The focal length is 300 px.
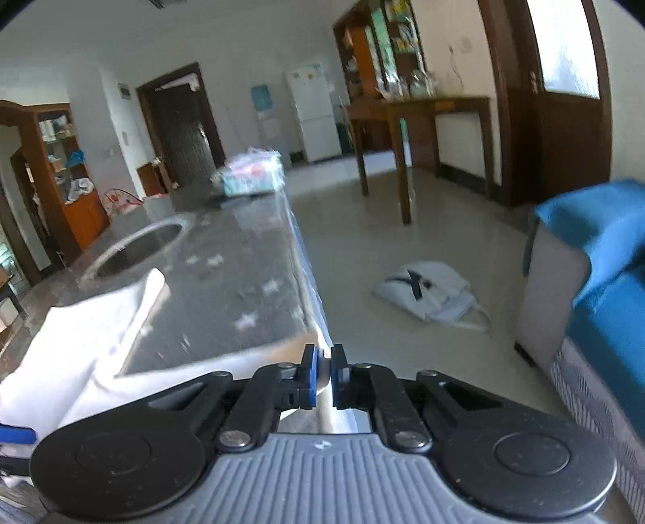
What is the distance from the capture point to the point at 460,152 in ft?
6.787

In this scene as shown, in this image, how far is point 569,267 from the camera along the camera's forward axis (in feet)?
1.842

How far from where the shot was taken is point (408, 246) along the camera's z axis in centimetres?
165.5

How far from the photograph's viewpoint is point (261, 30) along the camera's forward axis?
3145 millimetres

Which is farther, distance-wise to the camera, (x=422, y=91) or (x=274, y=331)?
(x=422, y=91)

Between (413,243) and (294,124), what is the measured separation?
10.500 feet

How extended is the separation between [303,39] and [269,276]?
4.588 m

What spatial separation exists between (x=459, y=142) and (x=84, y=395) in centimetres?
254.0

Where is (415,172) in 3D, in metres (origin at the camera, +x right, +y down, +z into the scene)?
(0.914, -1.033, 2.697)

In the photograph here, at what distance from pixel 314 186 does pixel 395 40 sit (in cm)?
180.3

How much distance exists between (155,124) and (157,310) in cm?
472.0

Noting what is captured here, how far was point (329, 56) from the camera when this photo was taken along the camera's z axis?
3526 millimetres

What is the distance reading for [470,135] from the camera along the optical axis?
1856mm

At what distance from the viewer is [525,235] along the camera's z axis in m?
1.461

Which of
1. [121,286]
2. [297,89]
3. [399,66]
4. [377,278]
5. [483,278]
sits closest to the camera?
[121,286]

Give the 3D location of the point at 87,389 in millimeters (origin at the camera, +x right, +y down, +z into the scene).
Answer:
(-229, 108, 210)

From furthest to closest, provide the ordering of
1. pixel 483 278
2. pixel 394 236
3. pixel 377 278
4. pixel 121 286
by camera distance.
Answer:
pixel 394 236 → pixel 377 278 → pixel 483 278 → pixel 121 286

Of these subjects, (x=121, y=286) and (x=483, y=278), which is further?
(x=483, y=278)

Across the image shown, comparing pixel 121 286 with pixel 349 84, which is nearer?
pixel 121 286

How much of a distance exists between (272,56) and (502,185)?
3.619 m

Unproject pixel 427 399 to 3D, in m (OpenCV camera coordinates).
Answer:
(0.028, 0.032, 0.072)

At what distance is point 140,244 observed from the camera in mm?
609

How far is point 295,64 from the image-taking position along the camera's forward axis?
350.7 centimetres
